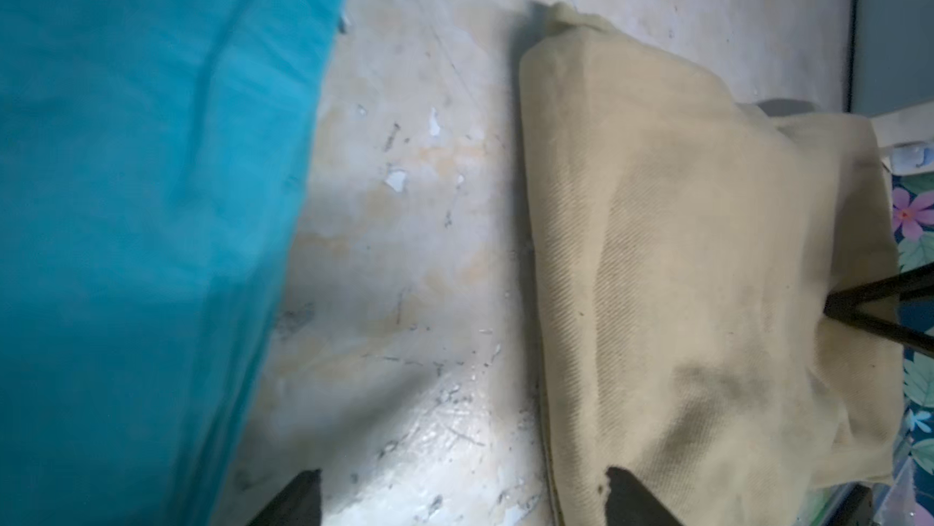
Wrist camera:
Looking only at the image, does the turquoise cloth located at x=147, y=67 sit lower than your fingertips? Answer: No.
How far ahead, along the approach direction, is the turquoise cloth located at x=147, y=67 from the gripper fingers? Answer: Approx. 0.011 metres.
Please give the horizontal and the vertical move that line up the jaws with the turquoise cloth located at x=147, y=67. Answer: Left: 0.058 metres; up: 0.091 metres.
